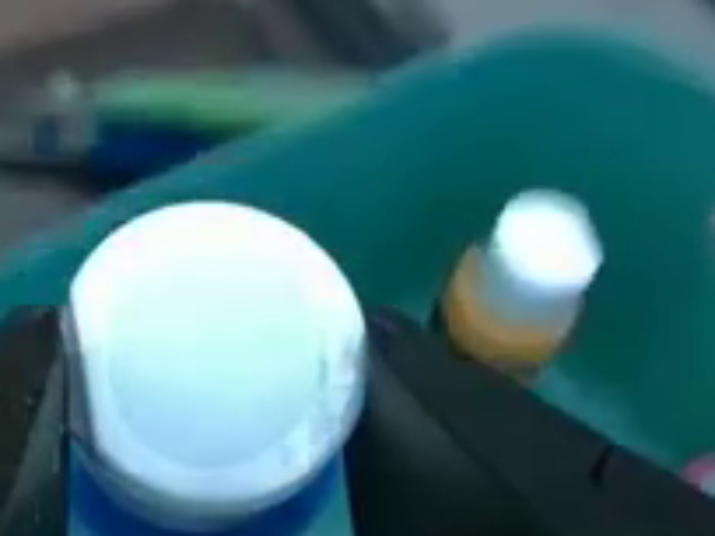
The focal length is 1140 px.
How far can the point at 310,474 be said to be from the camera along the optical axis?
9.5cm

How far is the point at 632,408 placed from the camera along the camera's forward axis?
1.283ft

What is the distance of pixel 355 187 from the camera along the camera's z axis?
1.051ft

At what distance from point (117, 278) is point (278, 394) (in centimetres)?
1.6

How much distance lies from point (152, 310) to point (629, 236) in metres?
0.29

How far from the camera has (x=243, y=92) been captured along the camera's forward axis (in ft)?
1.26

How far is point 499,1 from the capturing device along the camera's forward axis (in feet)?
5.58

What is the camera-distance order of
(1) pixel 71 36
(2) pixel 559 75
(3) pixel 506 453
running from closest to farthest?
(3) pixel 506 453 → (2) pixel 559 75 → (1) pixel 71 36

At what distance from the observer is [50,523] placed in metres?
0.08

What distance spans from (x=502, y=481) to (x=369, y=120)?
0.23 meters

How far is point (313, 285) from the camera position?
9.5 cm

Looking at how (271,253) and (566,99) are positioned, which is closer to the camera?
(271,253)

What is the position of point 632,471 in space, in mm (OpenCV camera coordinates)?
(16, 12, 78)

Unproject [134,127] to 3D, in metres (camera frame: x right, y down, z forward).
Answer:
(-0.077, -0.048, 0.386)

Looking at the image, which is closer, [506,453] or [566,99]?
[506,453]

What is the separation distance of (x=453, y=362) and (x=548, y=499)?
2.6 cm

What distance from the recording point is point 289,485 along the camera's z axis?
0.306 feet
